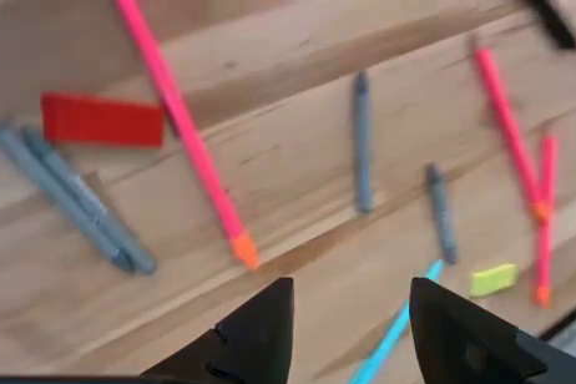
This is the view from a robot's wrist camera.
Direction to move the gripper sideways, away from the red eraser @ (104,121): right.
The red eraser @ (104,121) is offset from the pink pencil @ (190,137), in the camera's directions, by 3 centimetres to the left, 0 centimetres up and 2 centimetres back.
